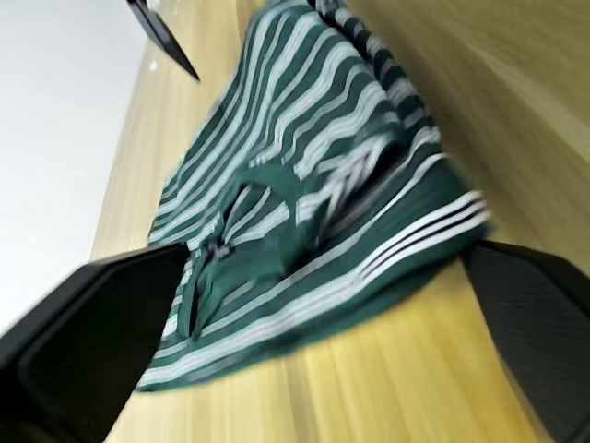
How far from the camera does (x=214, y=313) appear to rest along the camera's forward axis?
0.650 ft

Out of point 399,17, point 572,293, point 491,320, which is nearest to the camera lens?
point 572,293

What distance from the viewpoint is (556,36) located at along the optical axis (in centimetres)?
11.8

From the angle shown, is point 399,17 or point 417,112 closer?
point 417,112

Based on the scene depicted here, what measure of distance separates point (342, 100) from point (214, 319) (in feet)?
0.534

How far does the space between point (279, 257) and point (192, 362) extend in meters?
0.107

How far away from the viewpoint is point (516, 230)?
10.8cm

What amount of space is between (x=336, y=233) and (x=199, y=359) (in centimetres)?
13.5

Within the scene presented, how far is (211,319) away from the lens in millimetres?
198

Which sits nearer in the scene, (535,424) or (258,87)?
(535,424)

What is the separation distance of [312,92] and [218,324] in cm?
16.5

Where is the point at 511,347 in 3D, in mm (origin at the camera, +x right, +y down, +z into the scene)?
(54, 28, 71)

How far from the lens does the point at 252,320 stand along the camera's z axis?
0.554 feet

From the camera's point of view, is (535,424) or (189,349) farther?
(189,349)

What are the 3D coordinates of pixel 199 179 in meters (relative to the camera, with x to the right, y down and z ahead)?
(-0.109, -0.064, 0.302)

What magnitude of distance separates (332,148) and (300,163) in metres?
0.026

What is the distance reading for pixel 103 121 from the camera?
2.166ft

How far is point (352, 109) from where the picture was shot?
0.147 m

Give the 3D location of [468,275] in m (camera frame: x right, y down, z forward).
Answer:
(0.051, 0.011, 0.084)

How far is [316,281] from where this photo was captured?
5.59 inches

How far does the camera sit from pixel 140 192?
1.414 feet

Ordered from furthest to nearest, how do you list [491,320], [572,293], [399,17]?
[399,17] > [491,320] > [572,293]

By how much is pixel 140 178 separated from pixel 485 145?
47.3 cm
